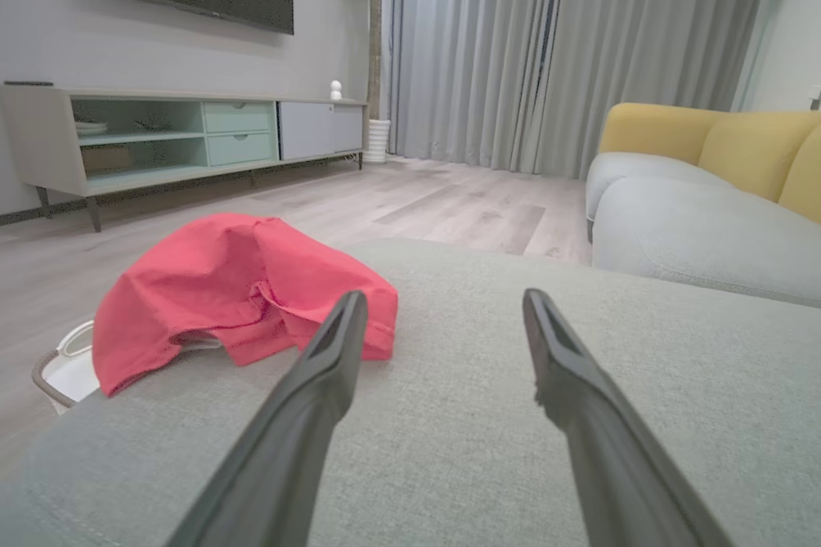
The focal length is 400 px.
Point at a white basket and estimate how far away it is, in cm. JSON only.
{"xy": [69, 370], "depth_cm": 58.9}
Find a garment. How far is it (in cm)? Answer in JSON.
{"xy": [237, 294], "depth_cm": 30.1}
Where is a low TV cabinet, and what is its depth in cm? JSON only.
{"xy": [163, 134], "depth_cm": 164.5}
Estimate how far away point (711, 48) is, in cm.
301.5
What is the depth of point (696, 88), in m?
3.130
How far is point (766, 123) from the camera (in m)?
1.665
